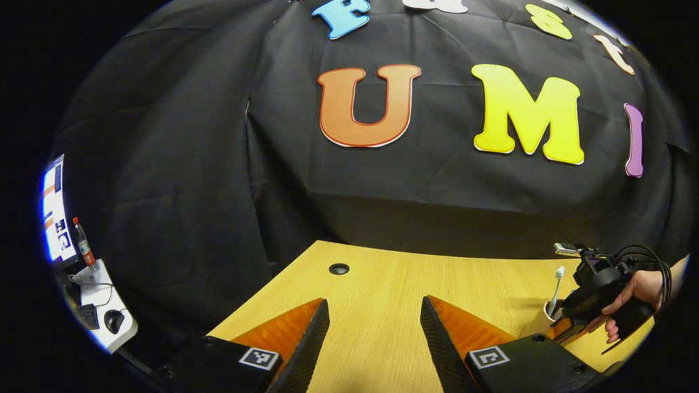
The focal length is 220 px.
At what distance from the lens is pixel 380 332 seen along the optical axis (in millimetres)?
323

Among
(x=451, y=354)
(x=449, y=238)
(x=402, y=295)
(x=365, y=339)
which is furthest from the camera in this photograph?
(x=449, y=238)

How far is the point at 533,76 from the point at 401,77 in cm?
39.9

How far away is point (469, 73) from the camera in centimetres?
46.0

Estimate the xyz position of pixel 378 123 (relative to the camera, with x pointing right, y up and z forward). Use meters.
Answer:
(0.076, 0.236, 0.587)

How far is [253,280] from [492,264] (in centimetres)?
81.3

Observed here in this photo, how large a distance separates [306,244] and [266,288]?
0.303 metres

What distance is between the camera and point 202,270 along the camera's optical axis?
23.13 inches

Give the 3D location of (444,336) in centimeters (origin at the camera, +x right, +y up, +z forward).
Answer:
(4.6, -8.1, 8.3)

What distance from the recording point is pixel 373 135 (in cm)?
59.6

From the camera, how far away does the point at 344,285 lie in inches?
18.87

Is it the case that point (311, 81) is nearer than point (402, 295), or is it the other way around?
point (402, 295)

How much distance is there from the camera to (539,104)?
380 mm

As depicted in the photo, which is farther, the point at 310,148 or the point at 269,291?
the point at 310,148

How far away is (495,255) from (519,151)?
1.189 ft

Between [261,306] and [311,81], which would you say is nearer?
[261,306]

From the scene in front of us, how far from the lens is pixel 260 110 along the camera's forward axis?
2.119 ft

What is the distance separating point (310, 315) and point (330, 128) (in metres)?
0.606

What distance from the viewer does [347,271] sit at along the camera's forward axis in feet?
1.763

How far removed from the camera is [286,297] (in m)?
0.428

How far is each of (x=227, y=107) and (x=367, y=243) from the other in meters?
0.688

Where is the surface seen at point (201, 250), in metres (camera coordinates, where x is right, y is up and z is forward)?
(-0.496, -0.185, 0.587)

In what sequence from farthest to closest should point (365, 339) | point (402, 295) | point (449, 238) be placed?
point (449, 238) → point (402, 295) → point (365, 339)
